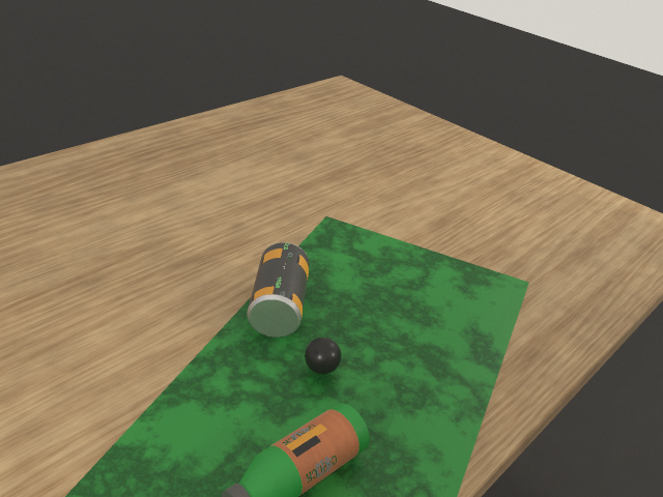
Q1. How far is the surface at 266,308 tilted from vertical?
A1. 0°

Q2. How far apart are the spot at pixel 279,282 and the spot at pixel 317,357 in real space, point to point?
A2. 11 cm

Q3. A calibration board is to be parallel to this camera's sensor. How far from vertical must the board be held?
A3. 34°

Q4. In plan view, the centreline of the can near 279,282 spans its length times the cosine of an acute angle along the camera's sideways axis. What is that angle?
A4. 86°

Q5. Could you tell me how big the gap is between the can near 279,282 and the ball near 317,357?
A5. 3 cm

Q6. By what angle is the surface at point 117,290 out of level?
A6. 0°

